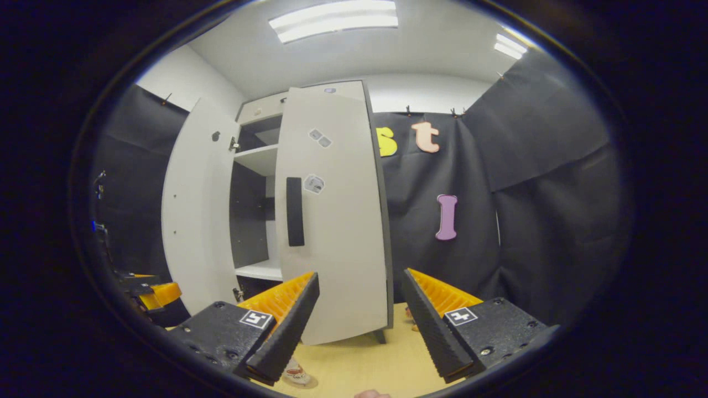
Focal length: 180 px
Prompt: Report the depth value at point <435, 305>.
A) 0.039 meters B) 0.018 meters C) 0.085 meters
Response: C)

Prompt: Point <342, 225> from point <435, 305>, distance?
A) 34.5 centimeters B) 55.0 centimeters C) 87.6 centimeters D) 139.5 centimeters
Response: A)

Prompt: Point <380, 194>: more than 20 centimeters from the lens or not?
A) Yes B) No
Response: A)

